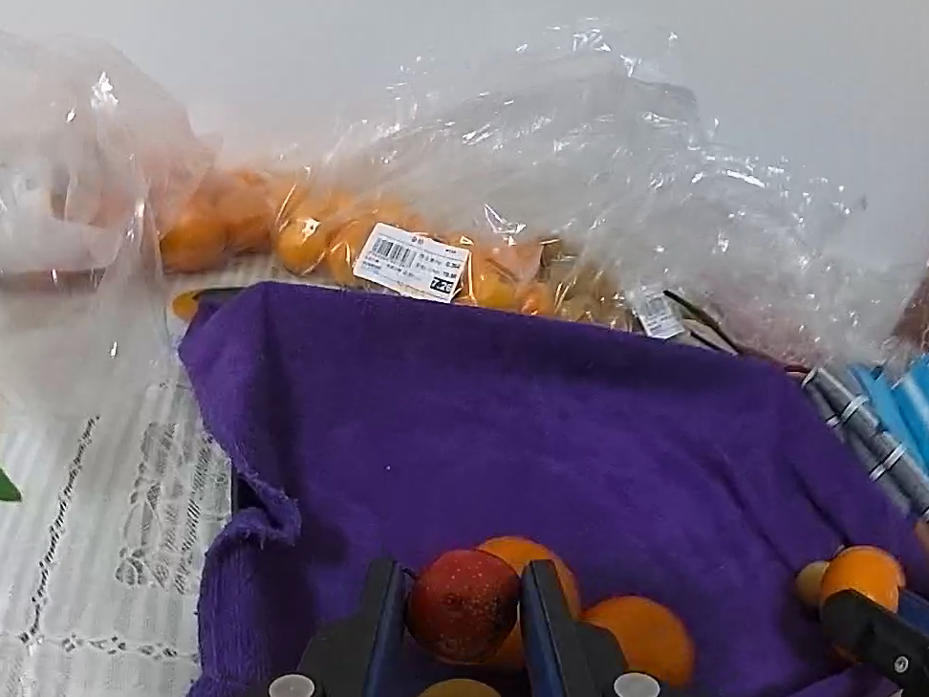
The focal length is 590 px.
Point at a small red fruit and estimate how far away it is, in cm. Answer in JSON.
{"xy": [462, 607], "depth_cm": 11.1}
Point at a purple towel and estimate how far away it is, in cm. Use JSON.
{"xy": [409, 430], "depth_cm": 24.2}
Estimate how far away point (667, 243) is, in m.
0.39
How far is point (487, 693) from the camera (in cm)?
14.0
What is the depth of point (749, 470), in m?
0.29
